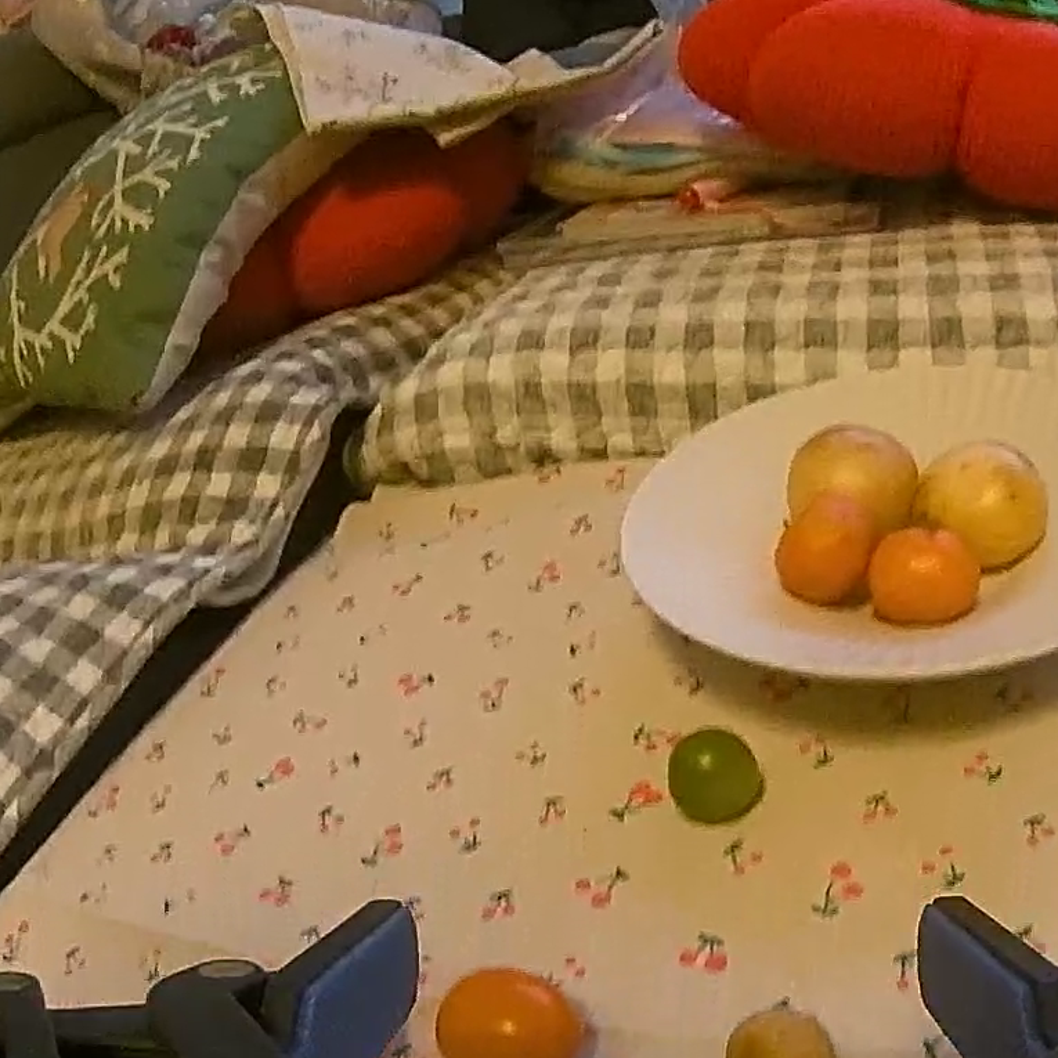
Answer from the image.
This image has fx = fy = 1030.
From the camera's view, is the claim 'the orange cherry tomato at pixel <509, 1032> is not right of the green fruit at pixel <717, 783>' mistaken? no
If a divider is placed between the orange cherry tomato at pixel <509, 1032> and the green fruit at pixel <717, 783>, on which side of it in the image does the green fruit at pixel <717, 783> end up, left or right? right
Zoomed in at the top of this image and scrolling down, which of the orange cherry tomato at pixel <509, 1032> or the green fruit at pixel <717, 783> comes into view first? the green fruit
